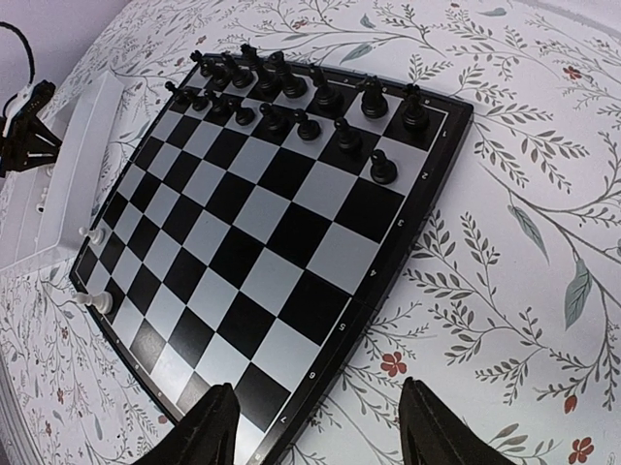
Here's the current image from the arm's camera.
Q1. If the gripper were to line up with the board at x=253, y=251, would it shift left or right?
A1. Left

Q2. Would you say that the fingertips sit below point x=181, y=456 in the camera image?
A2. No

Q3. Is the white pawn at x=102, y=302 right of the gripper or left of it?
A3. Left

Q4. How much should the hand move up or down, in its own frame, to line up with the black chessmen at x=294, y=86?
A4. 3.4 in up

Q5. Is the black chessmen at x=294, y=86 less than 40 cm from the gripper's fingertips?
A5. Yes

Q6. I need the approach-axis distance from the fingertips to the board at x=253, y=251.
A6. Approximately 4.6 in

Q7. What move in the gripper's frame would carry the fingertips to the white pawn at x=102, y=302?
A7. 6.9 in left, 2.6 in down and 4.9 in forward

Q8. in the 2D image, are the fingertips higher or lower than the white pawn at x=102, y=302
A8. Lower

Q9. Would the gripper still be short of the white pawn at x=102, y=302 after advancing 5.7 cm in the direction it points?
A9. Yes

